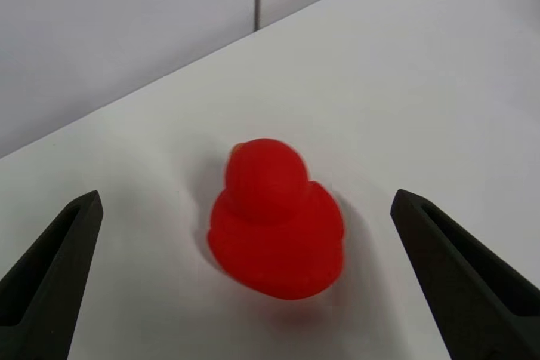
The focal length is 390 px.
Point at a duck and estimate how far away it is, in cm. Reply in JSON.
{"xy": [276, 239], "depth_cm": 12.8}
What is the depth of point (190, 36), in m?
0.197
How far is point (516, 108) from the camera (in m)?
0.181
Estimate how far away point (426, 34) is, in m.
0.210
